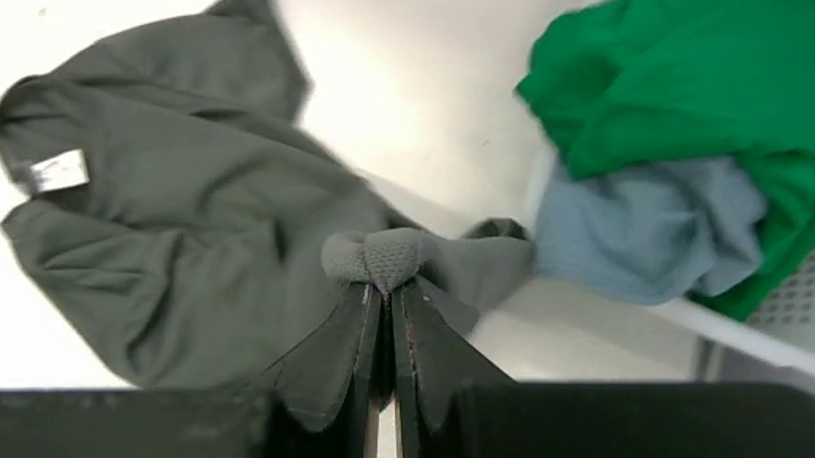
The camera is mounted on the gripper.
Query: Any idea how wide the fabric at (649, 232) is? [inches] Reply in plain English.
Result: 3.3 inches or so.
Query: Compute the norm of the vector from the cloth at (179, 261) to the fabric at (649, 232). [inches] Reply in plain English.
Result: Estimated: 12.6 inches.
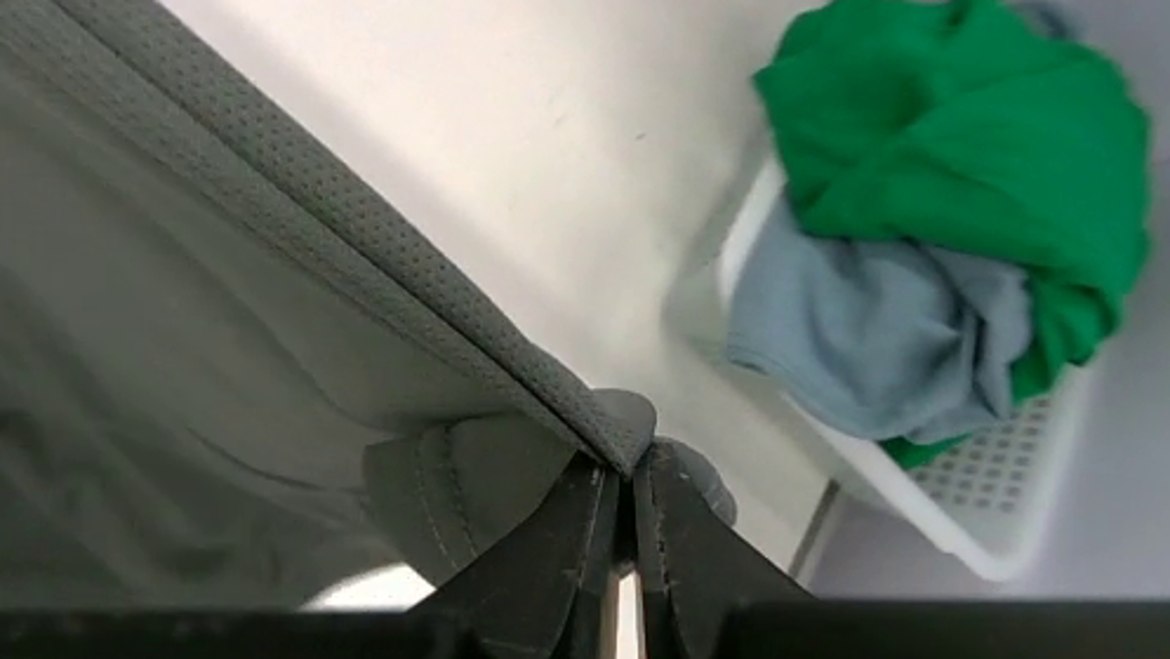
Query: Any idea how wide the cloth at (893, 337) is? [inches] Reply in plain English.
Result: 3.3 inches or so.
Query: Compute the norm of the vector from the basket at (980, 502) to the cloth at (893, 337). [inches] Reply in plain English.
Result: Estimated: 7.8 inches.
